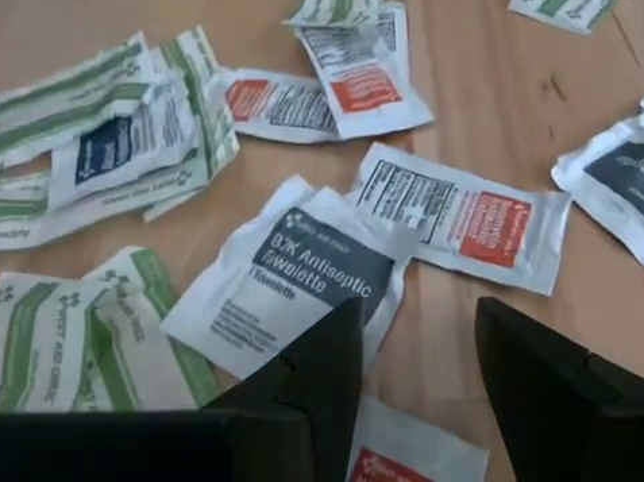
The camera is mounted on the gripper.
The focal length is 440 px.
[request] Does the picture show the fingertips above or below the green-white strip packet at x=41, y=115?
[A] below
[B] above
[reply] [A] below
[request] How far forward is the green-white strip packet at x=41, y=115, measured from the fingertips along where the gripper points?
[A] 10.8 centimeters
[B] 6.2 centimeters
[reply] [B] 6.2 centimeters
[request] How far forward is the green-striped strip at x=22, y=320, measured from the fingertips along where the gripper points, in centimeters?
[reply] 0.5 centimeters
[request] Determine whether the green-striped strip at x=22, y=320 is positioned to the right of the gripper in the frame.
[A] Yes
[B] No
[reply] [B] No
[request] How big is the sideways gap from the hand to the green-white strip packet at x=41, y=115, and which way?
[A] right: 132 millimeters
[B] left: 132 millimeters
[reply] [B] left: 132 millimeters
